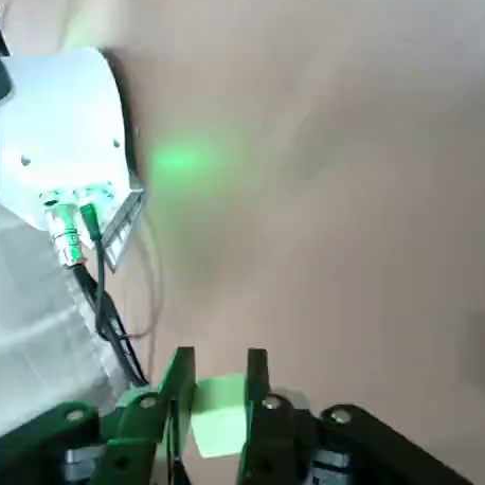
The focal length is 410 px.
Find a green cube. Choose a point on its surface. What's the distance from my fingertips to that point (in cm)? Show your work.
Where the fingertips would meet: pixel (222, 370), depth ≈ 15.6 cm
Green cube: pixel (219, 420), depth ≈ 13.8 cm
Ahead = object depth - fingertip depth = 13.8 - 15.6 = -1.8 cm
Right of the fingertips ≈ 0.0 cm
Down from the fingertips ≈ 1.1 cm
Straight-line distance = √(ahead² + right² + down²) = √((-1.8)² + 0.0² + 1.1²) = 2.1 cm
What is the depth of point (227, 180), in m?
0.28
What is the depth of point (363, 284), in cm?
21.1
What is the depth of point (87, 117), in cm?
36.4
